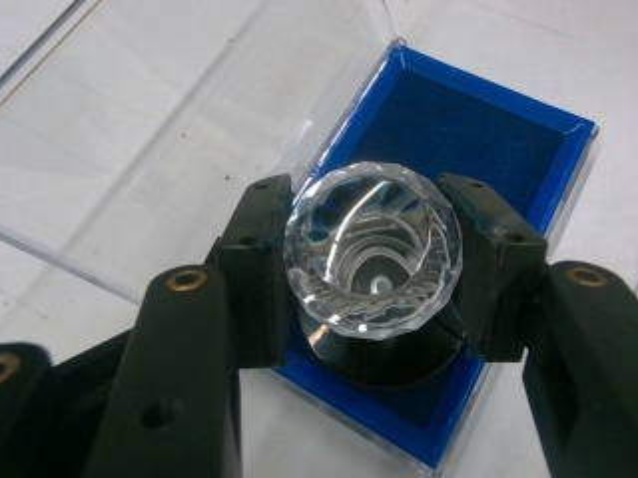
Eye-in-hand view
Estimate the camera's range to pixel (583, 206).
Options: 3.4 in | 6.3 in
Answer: 6.3 in
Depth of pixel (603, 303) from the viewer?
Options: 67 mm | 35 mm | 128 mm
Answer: 67 mm
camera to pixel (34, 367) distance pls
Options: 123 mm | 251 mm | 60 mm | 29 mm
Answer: 60 mm
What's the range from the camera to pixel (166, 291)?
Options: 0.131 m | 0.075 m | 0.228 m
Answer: 0.075 m
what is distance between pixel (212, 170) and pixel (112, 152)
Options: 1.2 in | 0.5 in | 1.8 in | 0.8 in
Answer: 1.8 in
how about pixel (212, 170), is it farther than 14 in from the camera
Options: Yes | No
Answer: No
